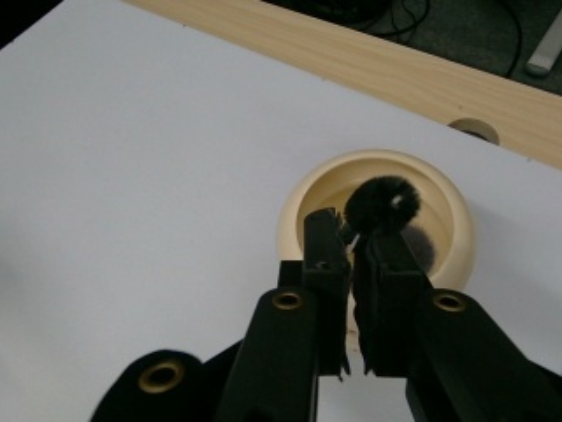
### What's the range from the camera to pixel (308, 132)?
I'd estimate 34.3 cm.

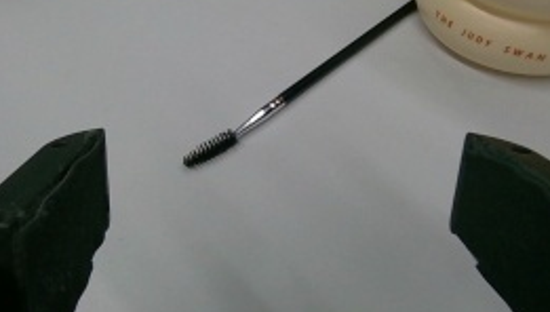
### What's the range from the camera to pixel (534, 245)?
I'd estimate 8.2 cm.

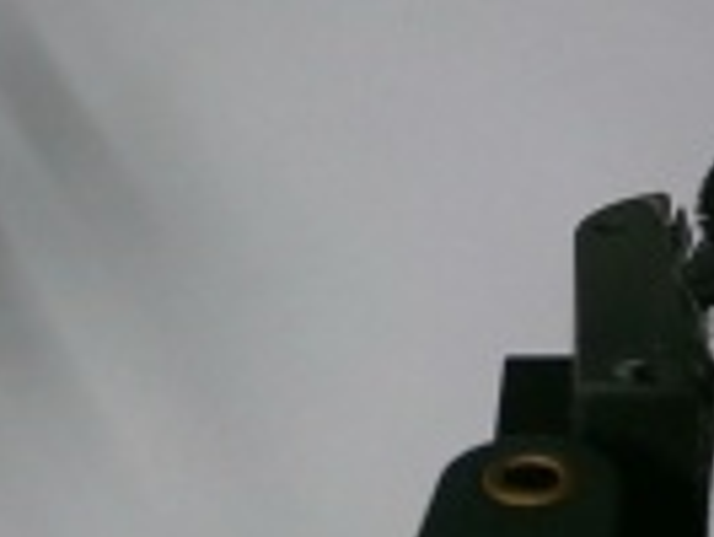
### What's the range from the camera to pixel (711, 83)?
I'd estimate 35.4 cm.

